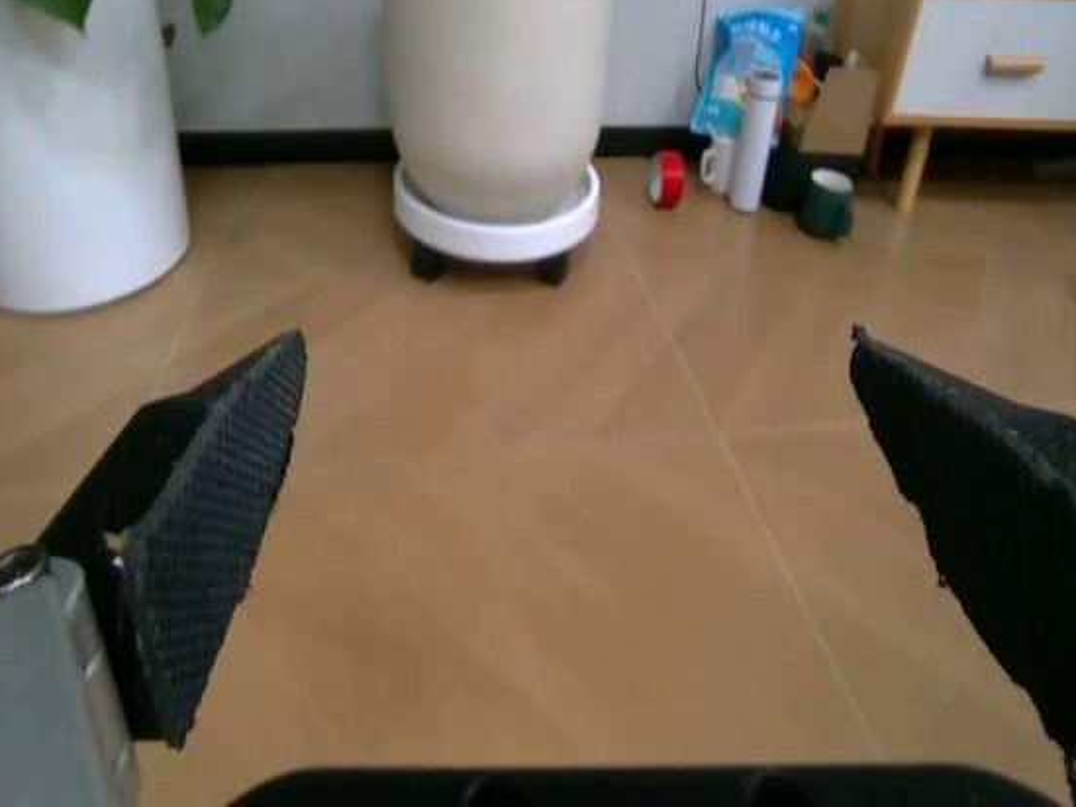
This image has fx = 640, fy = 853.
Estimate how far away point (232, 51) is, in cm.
137.6
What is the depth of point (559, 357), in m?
1.006
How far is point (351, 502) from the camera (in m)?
0.780
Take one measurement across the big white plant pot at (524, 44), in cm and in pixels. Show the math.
Real span ≈ 35.0 cm
Edge pixels: (386, 43), (606, 46)
Span in the image = sqrt((606 - 386)^2 + (46 - 43)^2) = 220 px
